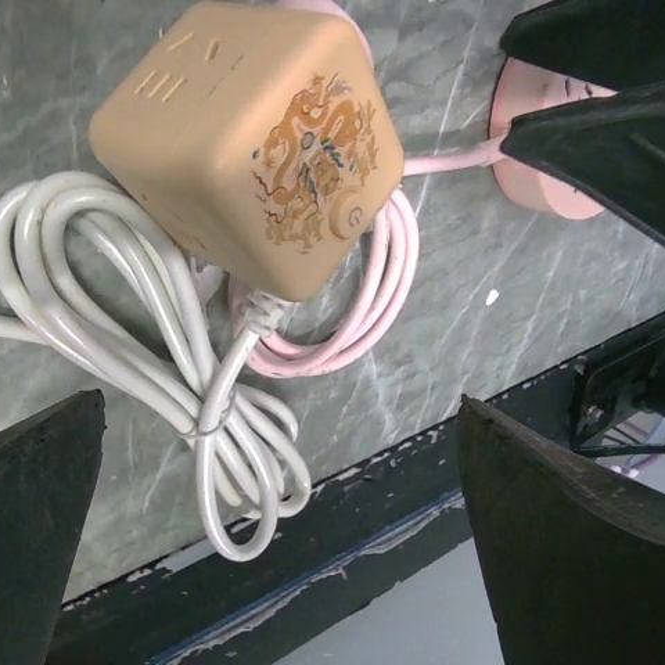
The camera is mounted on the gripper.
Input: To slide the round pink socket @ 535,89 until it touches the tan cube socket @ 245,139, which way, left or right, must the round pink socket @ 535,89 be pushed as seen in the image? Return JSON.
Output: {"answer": "left"}
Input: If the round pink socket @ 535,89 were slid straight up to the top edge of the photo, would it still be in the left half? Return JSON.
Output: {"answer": "no"}
